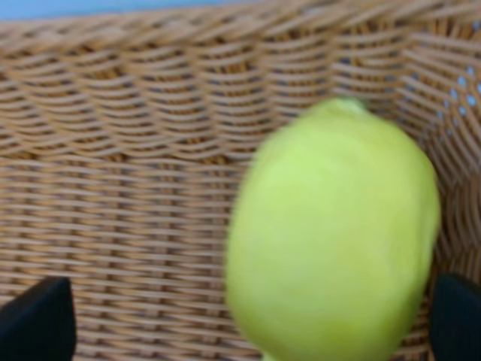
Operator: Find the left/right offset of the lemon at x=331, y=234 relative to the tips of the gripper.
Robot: Close to 1.9 centimetres to the right.
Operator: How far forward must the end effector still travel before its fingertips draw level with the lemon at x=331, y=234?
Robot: 0.5 centimetres in the pointing direction.
